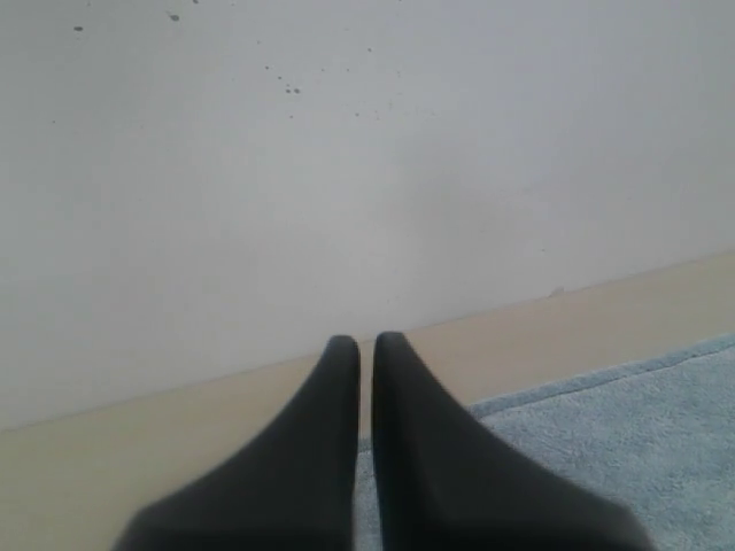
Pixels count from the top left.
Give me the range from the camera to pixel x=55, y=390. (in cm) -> 67.7 centimetres
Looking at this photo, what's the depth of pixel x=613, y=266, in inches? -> 29.2 inches
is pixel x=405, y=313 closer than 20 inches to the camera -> Nope
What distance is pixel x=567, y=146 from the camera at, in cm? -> 68.7 centimetres
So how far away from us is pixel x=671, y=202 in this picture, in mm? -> 728 millimetres
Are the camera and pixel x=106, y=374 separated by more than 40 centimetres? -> Yep
